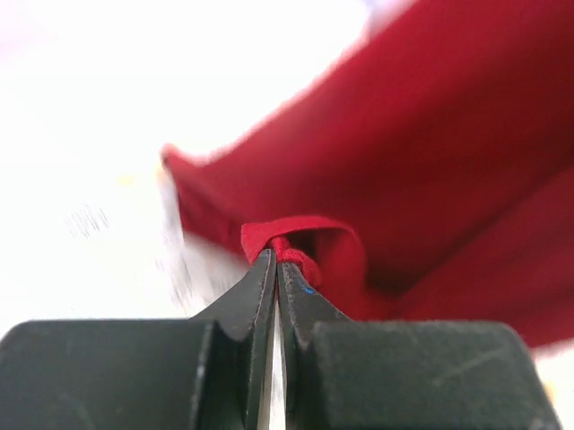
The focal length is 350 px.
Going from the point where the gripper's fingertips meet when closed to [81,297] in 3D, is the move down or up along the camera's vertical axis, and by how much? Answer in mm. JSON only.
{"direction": "down", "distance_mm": 57}

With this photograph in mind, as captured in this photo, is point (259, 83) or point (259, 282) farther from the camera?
point (259, 83)

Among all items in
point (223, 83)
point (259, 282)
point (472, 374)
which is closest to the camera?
point (472, 374)

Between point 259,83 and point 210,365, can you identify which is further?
point 259,83

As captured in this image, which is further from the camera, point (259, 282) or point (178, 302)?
point (178, 302)

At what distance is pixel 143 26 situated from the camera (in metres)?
0.47

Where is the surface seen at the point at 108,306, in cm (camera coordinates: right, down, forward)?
(-16.2, 8.4, 33.0)

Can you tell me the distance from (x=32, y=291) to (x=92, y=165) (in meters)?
0.15

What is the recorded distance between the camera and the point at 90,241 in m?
0.35

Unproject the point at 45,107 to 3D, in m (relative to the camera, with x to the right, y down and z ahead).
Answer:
(-0.274, -0.129, 0.405)

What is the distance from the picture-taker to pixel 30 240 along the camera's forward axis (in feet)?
1.11

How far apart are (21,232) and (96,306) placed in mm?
106

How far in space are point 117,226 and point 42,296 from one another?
9.2 centimetres

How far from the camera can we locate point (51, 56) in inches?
17.29

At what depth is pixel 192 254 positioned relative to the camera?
37.4 centimetres

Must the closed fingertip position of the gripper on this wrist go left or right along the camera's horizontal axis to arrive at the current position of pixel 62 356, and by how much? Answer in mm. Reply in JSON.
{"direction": "left", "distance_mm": 19}

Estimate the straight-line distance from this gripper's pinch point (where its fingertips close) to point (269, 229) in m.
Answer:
0.02

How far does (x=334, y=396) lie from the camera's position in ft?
0.10

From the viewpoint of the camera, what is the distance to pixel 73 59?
1.483ft

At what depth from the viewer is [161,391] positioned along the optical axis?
0.03 meters

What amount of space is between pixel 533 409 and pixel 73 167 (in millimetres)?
436

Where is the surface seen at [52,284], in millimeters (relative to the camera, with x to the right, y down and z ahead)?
(-213, 62, 326)

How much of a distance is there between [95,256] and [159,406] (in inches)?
14.26

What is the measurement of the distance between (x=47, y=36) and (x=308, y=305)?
1.633 feet

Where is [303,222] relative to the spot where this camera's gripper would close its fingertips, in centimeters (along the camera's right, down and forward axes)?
(1.2, -1.6, 1.4)

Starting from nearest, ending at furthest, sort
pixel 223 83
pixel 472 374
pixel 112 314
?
pixel 472 374, pixel 112 314, pixel 223 83

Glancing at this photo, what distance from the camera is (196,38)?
1.730 feet
